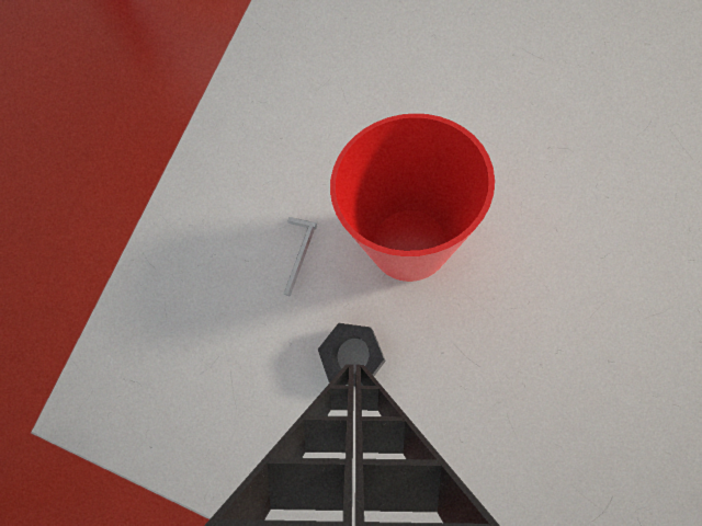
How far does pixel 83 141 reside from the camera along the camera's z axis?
1417 mm

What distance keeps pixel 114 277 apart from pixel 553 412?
1.134 ft

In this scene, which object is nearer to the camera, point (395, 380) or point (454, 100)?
point (395, 380)

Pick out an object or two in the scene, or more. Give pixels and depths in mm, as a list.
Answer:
- cup [411,192]: 255 mm
- nut [340,339]: 239 mm
- hex key [302,251]: 277 mm

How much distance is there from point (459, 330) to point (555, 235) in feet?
0.33

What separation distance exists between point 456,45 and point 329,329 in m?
0.28

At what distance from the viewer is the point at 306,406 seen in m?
0.24

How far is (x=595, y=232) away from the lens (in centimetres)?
25.2

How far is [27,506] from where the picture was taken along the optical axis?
1.00 meters

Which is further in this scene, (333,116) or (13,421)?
(13,421)

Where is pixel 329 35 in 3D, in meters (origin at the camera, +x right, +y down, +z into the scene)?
(-0.021, -0.225, 0.351)

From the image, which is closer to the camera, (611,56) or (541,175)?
(541,175)

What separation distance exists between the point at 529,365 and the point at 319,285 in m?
0.15

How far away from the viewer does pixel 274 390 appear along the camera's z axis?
25.2 centimetres

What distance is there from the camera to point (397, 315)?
255mm

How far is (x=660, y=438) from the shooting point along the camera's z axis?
20.9cm

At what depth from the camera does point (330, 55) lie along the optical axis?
13.50 inches

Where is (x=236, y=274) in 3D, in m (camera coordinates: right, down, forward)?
(-0.092, 0.009, 0.285)
